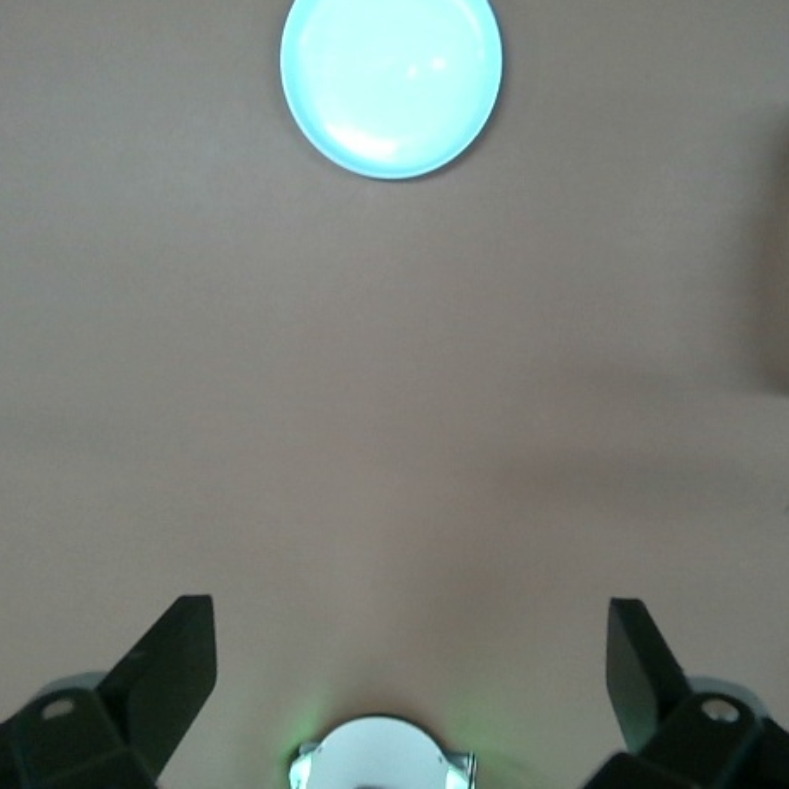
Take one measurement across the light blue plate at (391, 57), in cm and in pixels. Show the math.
Real span ~ 18.5 cm
Opposite edges: (281, 71), (501, 71)
Span in pixels = 501 - 281 = 220 px
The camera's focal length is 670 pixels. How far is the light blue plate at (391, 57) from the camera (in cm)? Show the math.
Distance from the camera = focal length * real span / span in pixels = 670 * 18.5 / 220 = 56.3 cm
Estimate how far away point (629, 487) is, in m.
0.644
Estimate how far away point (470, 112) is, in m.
0.567
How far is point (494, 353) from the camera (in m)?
0.619
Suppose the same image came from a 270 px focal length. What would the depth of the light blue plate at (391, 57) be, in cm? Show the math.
Distance from the camera = focal length * real span / span in pixels = 270 * 18.5 / 220 = 22.7 cm
